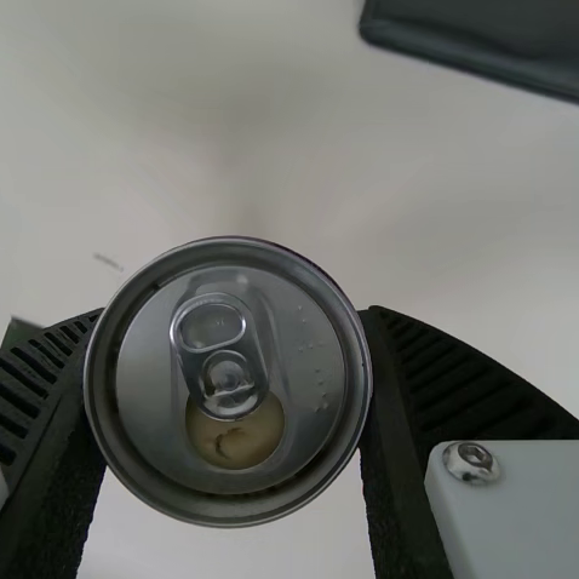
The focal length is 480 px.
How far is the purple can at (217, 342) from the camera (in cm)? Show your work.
Physical size ≈ 5.4 cm
Edges: (189, 244), (268, 521)
Size in pixels = √((268 − 189)² + (521 − 244)²) = 288 px
Distance = focal length × physical size / size in pixels = 480 × 5.4 / 288 = 9.0 cm
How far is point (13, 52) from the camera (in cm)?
33.5
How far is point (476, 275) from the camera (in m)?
0.30
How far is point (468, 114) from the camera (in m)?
0.31
